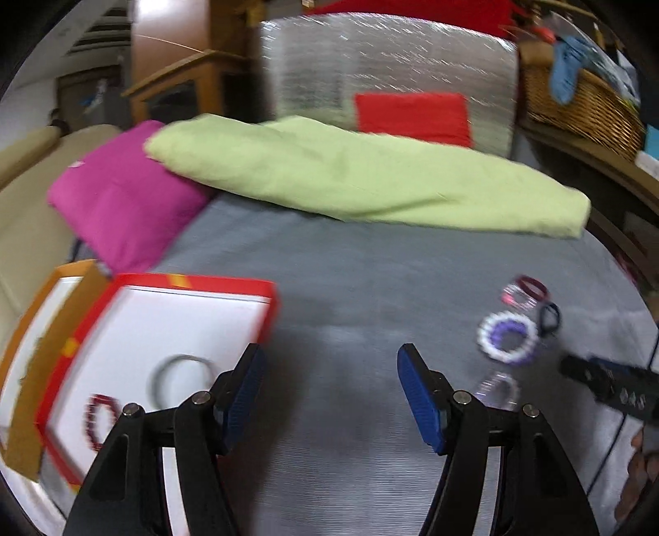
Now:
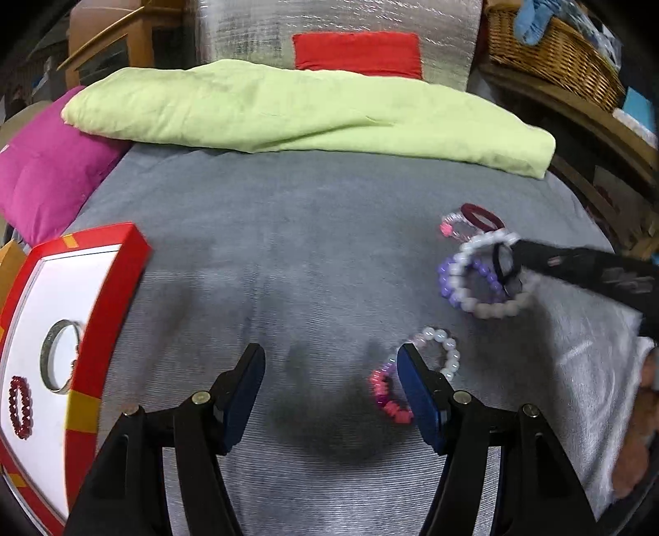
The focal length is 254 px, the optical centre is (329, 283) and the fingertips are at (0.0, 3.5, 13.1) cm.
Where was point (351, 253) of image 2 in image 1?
[443, 318]
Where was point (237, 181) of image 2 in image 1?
[339, 249]
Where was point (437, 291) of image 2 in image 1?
[500, 348]
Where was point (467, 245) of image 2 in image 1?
[522, 311]
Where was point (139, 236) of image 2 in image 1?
[275, 294]
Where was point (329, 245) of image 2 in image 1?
[426, 311]
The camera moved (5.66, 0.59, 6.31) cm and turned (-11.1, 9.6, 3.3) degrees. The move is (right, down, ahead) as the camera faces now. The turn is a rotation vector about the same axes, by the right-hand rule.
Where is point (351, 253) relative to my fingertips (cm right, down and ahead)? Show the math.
In image 1: (443, 318)
Lens distortion: too large to triangulate
Depth by eye ≈ 18.6 cm
Right of the camera = (x - centre x) * depth / focal length = (351 - 329) * 18.6 / 254 = 1.6 cm
Down from the camera = (y - centre y) * depth / focal length = (253 - 283) * 18.6 / 254 = -2.2 cm
From the fingertips = (right, down, depth) - fingertips = (1.6, -2.2, 18.6) - (0.0, 3.5, 13.1) = (1.6, -5.7, 5.5) cm
Between the fingers? no
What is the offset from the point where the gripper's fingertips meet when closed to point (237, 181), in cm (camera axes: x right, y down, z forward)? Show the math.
In image 1: (339, 249)
Lens distortion: too large to triangulate
Depth by eye ≈ 25.1 cm
Right of the camera ≈ -10.2 cm
Down from the camera ≈ -11.3 cm
From the fingertips = (right, down, depth) - fingertips = (-10.2, -11.3, 25.1) - (0.0, 3.5, 13.1) = (-10.2, -14.8, 12.0) cm
Between the fingers? no
